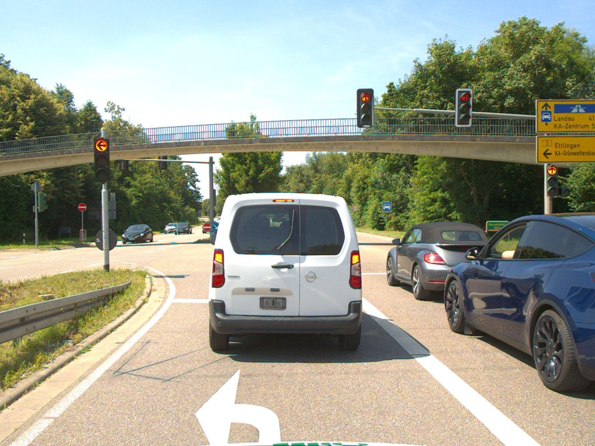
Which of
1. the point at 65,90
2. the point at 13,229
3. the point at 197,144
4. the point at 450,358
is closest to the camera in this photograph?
the point at 450,358

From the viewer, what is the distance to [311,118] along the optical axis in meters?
36.5

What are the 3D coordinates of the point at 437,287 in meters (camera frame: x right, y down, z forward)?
(2.62, 1.14, 11.26)

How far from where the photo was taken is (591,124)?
23014mm

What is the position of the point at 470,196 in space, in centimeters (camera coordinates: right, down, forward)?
(1213, -177, 4240)

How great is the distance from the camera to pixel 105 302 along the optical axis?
998 cm

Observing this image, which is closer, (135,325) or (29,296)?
(135,325)

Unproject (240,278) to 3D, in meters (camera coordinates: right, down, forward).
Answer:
(-0.62, 0.58, 6.58)

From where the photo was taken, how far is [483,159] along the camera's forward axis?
1604 inches

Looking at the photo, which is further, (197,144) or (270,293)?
(197,144)

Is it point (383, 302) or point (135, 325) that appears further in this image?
point (383, 302)

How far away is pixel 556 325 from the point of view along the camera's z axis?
18.4 ft

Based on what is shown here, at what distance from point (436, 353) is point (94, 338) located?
4135 mm

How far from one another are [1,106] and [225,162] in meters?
24.3

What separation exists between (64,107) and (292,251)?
199 ft

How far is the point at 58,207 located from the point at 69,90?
61.2 ft

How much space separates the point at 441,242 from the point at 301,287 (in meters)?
5.90

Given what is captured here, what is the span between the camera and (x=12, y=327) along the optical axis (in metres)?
6.27

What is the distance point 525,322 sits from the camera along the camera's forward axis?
6375 millimetres

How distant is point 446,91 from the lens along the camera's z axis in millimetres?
39713

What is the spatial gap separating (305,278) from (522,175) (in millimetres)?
46712

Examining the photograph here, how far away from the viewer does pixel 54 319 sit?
7.41m

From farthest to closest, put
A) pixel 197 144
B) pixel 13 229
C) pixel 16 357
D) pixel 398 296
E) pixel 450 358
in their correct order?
pixel 13 229 > pixel 197 144 > pixel 398 296 > pixel 450 358 > pixel 16 357
